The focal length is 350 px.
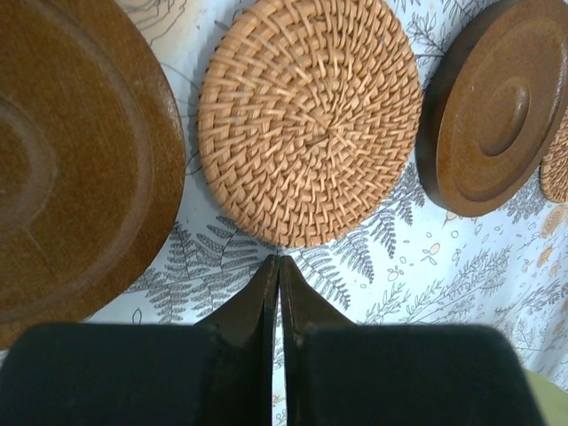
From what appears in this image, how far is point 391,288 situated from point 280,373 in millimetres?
79

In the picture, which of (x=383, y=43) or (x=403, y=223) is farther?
(x=403, y=223)

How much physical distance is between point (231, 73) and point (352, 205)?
0.254 feet

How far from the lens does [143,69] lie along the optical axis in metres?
0.09

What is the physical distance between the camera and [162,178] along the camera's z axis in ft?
0.34

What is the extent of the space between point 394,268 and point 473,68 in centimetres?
10.7

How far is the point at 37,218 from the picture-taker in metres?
0.09

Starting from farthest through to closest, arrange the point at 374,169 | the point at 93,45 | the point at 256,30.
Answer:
1. the point at 374,169
2. the point at 256,30
3. the point at 93,45

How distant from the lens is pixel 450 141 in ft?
0.53

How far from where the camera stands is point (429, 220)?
19.4cm

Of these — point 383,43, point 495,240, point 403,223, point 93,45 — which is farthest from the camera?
point 495,240

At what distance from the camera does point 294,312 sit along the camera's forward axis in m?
0.08

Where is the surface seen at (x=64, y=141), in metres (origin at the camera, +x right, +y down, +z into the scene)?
(-0.057, -0.020, 0.088)

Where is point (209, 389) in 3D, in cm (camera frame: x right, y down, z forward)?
(-0.8, 1.9, 3.8)

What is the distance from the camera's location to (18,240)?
9.2 centimetres

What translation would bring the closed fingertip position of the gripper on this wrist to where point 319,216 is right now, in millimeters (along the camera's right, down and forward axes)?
(17, -19, -4)

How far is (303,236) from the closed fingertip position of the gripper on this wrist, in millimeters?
16

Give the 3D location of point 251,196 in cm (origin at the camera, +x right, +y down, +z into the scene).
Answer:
(-1.2, -0.8, 12.4)

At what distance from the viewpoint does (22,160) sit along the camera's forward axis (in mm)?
86

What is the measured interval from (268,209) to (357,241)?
0.06 metres

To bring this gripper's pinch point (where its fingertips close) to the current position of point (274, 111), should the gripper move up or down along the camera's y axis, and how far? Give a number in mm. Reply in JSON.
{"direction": "up", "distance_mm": 54}

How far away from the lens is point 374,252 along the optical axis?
18.2 centimetres

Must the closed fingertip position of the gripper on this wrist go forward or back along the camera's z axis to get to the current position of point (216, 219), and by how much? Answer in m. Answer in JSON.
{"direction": "back", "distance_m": 0.020}

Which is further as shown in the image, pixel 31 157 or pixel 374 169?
pixel 374 169

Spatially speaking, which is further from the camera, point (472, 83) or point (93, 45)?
point (472, 83)

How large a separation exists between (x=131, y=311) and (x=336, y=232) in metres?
0.09

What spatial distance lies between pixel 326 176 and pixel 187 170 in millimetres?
54
